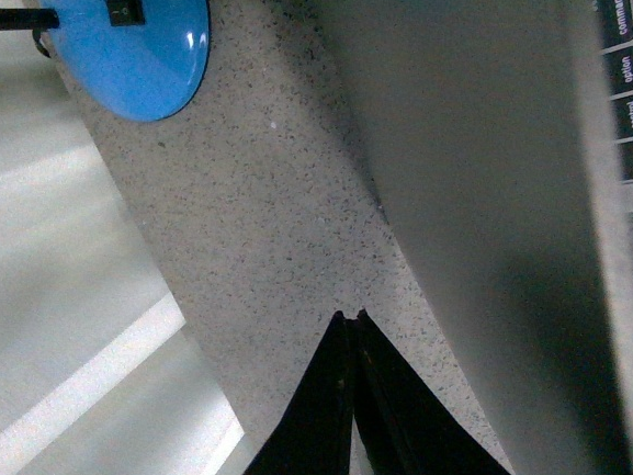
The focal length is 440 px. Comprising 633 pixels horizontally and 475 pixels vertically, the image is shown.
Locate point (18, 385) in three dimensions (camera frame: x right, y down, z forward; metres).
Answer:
(-0.201, 0.100, 0.288)

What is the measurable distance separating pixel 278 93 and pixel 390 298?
14.6 centimetres

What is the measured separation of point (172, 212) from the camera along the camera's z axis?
13.70 inches

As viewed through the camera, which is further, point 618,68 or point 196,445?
point 196,445

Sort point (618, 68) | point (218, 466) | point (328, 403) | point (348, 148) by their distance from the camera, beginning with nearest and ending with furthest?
point (328, 403), point (618, 68), point (348, 148), point (218, 466)

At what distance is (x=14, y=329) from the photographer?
30.7 cm

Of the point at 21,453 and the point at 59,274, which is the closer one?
the point at 21,453

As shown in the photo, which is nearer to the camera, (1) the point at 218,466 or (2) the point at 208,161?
(2) the point at 208,161

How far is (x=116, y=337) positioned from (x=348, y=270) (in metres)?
0.196

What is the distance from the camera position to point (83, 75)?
0.975 feet

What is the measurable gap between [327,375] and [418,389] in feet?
0.052

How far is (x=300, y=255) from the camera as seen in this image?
30.5 centimetres

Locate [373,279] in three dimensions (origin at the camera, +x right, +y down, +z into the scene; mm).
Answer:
(37, 27, 285)

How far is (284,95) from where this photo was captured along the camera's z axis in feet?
0.839

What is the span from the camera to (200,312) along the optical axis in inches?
15.40

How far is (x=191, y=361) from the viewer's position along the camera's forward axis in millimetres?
427

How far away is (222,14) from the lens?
0.251 meters

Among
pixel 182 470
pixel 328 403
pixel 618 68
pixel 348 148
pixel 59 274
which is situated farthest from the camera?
pixel 182 470

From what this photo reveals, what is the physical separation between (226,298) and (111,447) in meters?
0.152

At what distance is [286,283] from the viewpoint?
0.324 metres

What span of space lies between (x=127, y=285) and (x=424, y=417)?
35.6cm

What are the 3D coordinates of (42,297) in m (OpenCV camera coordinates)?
(-0.211, 0.046, 0.329)
